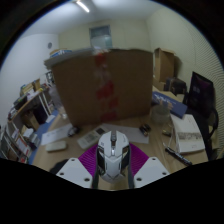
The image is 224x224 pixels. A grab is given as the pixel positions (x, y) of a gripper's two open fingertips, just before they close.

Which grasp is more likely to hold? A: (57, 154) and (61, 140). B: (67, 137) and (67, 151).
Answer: A

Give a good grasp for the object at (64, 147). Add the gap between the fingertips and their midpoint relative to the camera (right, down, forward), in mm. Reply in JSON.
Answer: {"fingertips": [[54, 141], [58, 154]], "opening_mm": 88, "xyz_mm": [-251, 160, 308]}

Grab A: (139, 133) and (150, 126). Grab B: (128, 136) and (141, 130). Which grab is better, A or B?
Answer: A

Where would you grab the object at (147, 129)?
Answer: [[138, 133], [151, 125]]

